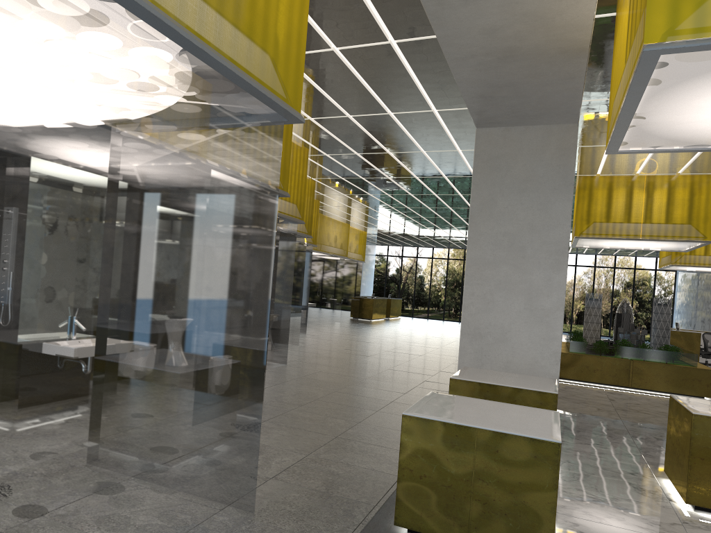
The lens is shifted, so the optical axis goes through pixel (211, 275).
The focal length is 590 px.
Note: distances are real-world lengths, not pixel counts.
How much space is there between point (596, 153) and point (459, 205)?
10011mm

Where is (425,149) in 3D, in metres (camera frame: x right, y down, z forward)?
(5.48, -3.21, 15.11)

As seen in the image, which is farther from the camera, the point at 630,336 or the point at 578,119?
the point at 630,336

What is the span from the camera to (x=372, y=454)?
813 cm

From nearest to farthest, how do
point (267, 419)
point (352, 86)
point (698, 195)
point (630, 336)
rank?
1. point (267, 419)
2. point (352, 86)
3. point (698, 195)
4. point (630, 336)

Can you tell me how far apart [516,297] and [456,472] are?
627cm

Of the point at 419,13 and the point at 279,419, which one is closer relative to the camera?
the point at 419,13

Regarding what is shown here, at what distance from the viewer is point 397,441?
898 centimetres

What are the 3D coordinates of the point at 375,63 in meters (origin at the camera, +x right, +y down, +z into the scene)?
(2.65, -3.42, 9.56)

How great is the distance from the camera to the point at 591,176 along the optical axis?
16671 millimetres

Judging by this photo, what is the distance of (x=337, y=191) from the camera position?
2323 cm

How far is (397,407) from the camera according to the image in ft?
37.9

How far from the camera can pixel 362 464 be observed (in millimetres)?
7655

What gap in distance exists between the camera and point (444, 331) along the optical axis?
35026 millimetres

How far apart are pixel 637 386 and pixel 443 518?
14.6 m

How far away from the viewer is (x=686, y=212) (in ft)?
51.1

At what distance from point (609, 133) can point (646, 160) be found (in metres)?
10.2

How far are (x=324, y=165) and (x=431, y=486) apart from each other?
45.8ft

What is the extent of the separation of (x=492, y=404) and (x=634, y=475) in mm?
3671

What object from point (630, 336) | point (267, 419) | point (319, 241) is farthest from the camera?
point (319, 241)

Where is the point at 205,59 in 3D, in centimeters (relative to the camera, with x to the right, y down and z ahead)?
(-4, -157, 430)

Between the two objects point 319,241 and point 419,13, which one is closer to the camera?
point 419,13

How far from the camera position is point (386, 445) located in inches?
342
